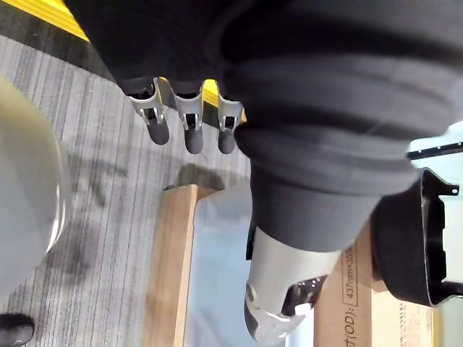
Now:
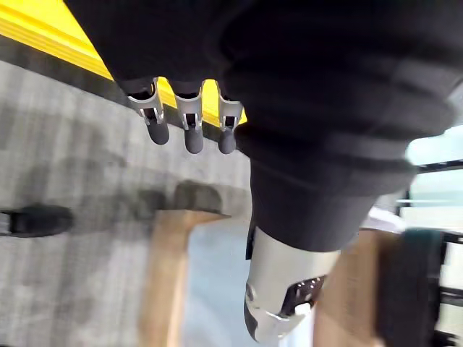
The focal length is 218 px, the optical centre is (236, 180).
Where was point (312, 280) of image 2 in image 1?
on the gripper
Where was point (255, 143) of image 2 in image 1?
on the gripper
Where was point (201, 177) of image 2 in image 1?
[204, 162]
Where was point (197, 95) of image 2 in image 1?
on the gripper
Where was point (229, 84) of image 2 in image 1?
on the gripper
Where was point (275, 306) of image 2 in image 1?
on the gripper
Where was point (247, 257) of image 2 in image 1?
on the gripper
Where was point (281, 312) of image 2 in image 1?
on the gripper
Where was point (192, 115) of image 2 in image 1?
on the gripper
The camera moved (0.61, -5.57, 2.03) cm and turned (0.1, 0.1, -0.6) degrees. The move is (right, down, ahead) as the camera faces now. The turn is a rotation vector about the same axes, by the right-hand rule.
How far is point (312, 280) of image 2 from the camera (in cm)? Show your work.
Same point in image 1: it moves with the camera, so can't triangulate
Depth by eye ≈ 9.5 cm
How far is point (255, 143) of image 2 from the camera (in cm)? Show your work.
Same point in image 1: it moves with the camera, so can't triangulate
Depth by eye ≈ 7.2 cm
